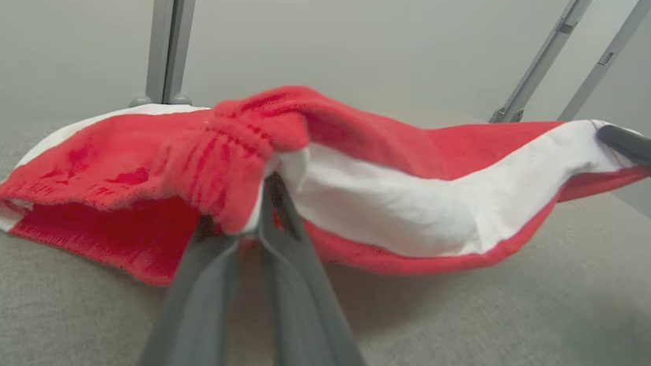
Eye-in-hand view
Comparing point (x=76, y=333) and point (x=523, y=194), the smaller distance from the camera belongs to point (x=76, y=333).
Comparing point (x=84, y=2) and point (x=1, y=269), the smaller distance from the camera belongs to point (x=1, y=269).
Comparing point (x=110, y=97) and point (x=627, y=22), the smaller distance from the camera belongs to point (x=110, y=97).
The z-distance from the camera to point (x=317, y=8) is 0.67 m.
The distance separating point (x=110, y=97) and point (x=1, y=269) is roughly 0.45 m.
